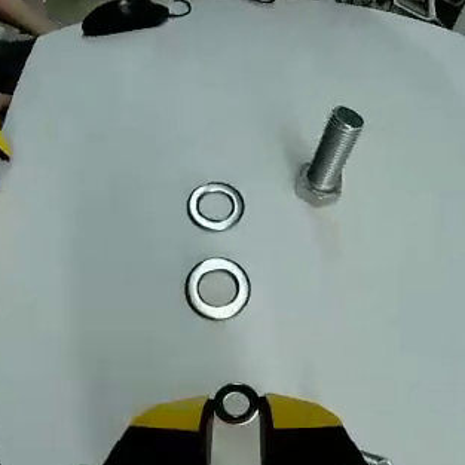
The small washer at column 225, row 312 width, in cm? -> It's about 3.5 centimeters across.
Can you see whether the small washer at column 225, row 312 or the black mouse is farther from the camera? -> The black mouse is the farther one.
